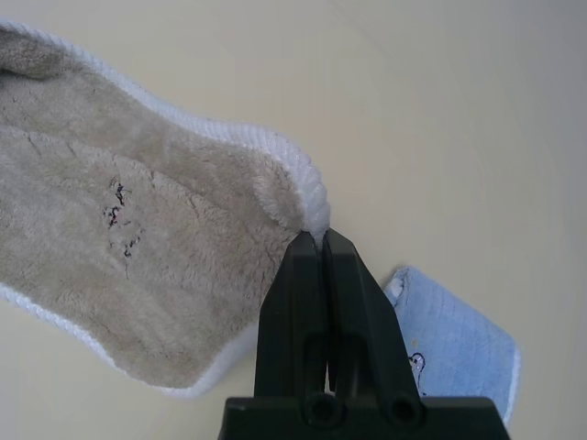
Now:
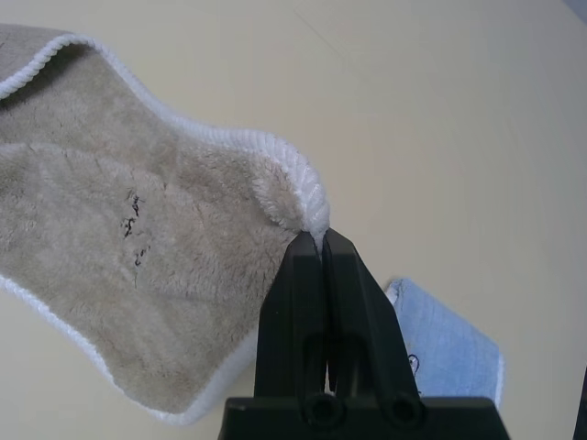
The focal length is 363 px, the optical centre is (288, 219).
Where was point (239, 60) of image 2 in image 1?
[224, 31]
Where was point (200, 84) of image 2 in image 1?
[180, 59]
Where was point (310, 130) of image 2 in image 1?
[302, 107]
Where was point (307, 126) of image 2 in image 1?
[299, 103]
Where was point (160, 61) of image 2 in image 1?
[135, 34]
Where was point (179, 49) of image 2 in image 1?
[156, 19]
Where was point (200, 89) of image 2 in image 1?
[180, 64]
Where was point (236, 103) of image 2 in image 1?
[220, 78]
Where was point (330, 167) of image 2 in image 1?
[324, 147]
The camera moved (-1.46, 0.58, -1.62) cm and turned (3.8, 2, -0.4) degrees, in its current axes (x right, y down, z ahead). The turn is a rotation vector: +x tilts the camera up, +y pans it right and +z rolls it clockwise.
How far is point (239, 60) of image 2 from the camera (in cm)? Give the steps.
Match in image 1: (224, 31)
Lens distortion: small
Corrected for the turn = (224, 31) rotated by (-3.8, -2, 0.4) degrees = (214, 59)
Shift in x = 214 - 239 = -25 px
Pixels from centre = 214 - 288 = -74 px
Depth = (focal length * move right - pixels from centre * move ahead) / shift = (363 * (-1.46) - (-74) * (-1.62)) / (-25) = (-529.98 - 119.88) / (-25) = -649.86 / (-25) = 26.0 cm
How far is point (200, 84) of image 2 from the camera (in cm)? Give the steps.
Match in image 1: (180, 59)
Lens distortion: small
Corrected for the turn = (180, 59) rotated by (-3.8, -2, 0.4) degrees = (170, 85)
Shift in x = 170 - 200 = -30 px
Pixels from centre = 170 - 288 = -118 px
Depth = (focal length * move right - pixels from centre * move ahead) / shift = (363 * (-1.46) - (-118) * (-1.62)) / (-30) = (-529.98 - 191.16) / (-30) = -721.14 / (-30) = 24.0 cm
